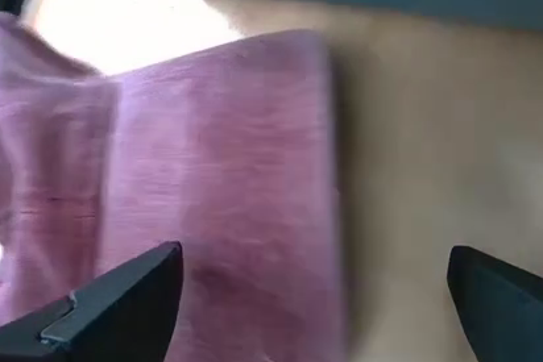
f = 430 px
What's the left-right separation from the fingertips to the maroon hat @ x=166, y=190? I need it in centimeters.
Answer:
Estimate: 4.6 centimeters left.
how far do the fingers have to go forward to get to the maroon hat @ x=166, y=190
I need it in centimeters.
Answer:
Looks like 2.3 centimeters.
